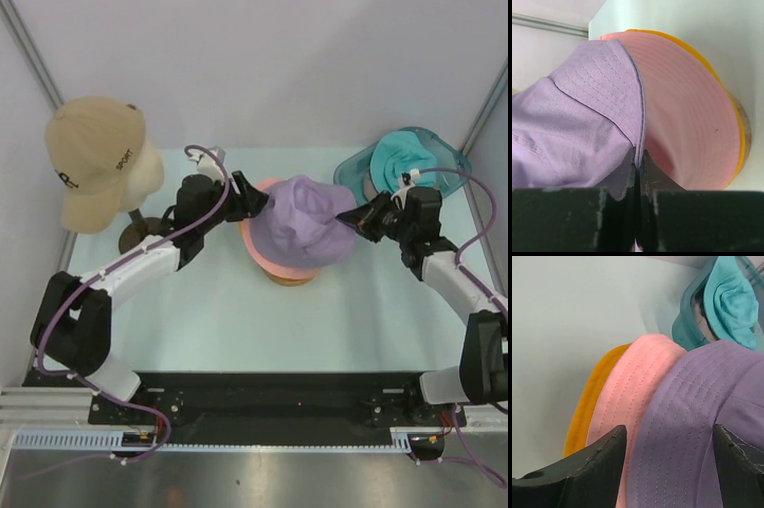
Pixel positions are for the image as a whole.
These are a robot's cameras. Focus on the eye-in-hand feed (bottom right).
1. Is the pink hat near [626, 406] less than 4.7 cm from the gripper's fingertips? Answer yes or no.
yes
